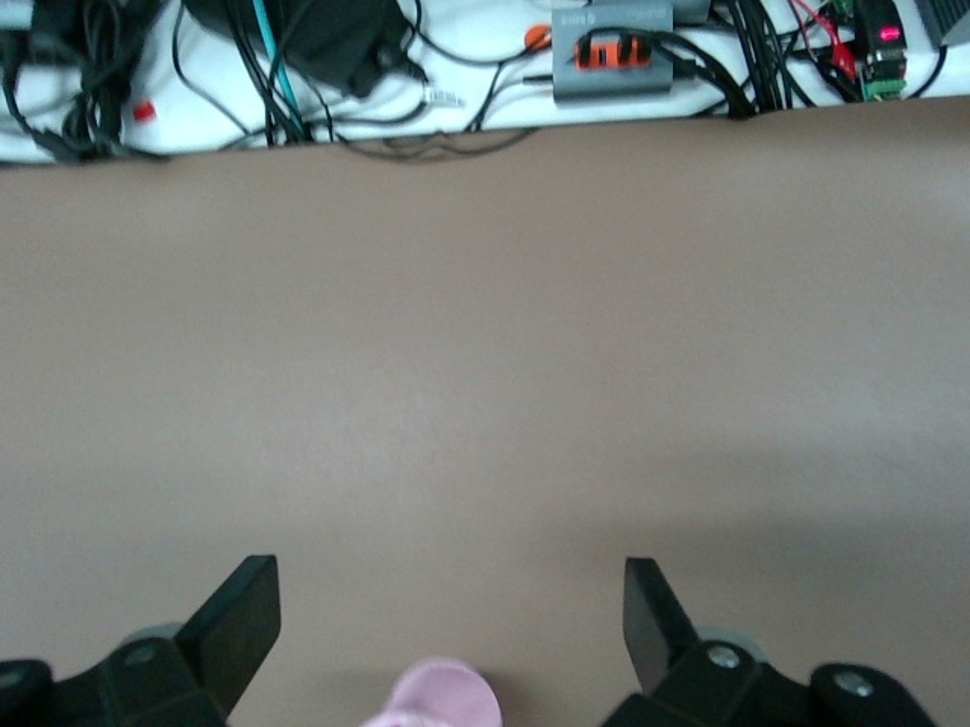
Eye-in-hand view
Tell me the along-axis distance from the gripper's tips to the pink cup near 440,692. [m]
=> 0.199 metres.
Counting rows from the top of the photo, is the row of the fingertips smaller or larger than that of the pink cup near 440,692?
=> Smaller.
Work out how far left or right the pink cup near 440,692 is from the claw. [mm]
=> Left by 22 millimetres.
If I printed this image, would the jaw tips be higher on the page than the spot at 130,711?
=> Yes.
